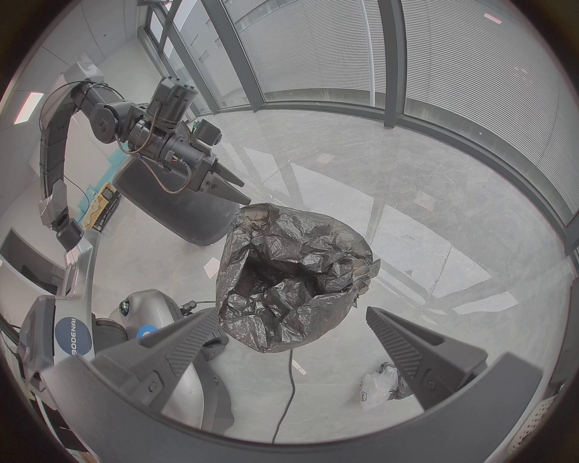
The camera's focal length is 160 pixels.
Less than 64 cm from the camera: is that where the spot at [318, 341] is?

Yes

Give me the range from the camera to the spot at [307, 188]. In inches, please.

25.7 in

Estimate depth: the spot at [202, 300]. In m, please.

0.525 m

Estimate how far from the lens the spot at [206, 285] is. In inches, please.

21.8 in

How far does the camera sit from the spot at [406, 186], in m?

0.519 m

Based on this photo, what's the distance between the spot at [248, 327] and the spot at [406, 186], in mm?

689 mm

